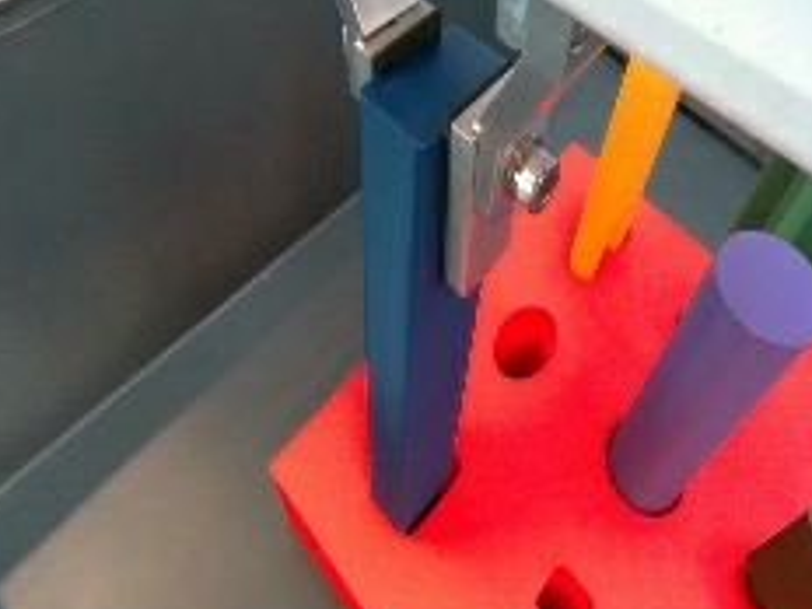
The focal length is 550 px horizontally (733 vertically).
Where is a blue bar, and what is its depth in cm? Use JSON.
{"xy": [418, 330], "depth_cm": 15.1}
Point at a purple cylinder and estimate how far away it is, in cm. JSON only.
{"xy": [761, 306], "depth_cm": 15.8}
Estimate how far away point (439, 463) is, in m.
0.21
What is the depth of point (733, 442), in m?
0.25
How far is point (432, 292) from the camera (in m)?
0.14
